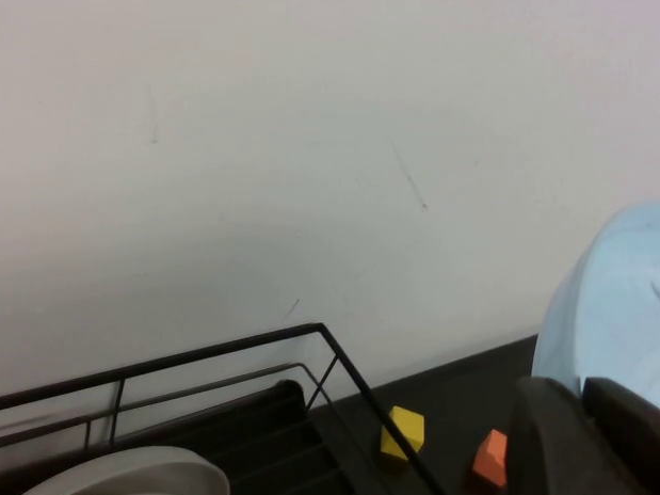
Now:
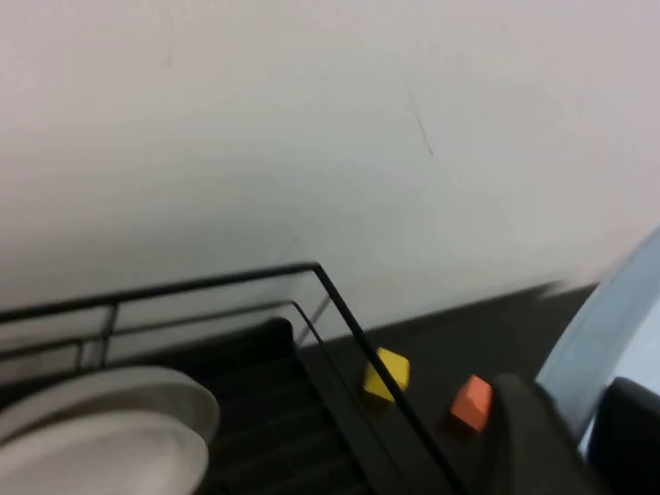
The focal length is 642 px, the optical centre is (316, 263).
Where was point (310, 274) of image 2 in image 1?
[316, 335]
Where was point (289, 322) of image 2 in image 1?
[299, 385]
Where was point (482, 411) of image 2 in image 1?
[502, 465]
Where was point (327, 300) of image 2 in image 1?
[334, 360]
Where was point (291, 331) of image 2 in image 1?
[302, 393]
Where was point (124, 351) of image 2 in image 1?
[132, 426]
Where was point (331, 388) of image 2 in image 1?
[345, 451]
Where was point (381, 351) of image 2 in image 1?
[395, 410]
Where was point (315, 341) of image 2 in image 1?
[324, 403]
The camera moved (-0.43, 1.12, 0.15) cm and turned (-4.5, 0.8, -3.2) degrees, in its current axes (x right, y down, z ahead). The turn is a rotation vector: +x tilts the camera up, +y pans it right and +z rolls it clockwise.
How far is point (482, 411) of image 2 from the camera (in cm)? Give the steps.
Match in image 1: (502, 465)
Lens distortion: small
With the camera's turn undone = (502, 465) rotated by (4.5, -0.8, 3.2) degrees = (479, 420)
Shift in y = 420 − 411 = 9 px, too small to triangulate
Depth ≈ 71.2 cm
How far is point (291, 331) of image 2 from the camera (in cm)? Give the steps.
Match in image 1: (302, 393)
Lens distortion: small
With the camera's turn undone = (302, 393) rotated by (4.5, -0.8, 3.2) degrees = (288, 340)
Shift in y = 340 − 331 = 9 px, too small to triangulate
Depth ≈ 69.0 cm
